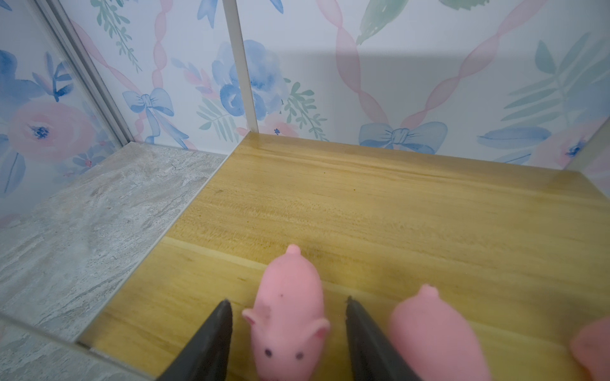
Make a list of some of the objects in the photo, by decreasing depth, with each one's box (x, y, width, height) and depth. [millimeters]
- pink pig toy: [242, 244, 88, 137], 79 mm
- pink pig toy: [389, 284, 103, 97], 73 mm

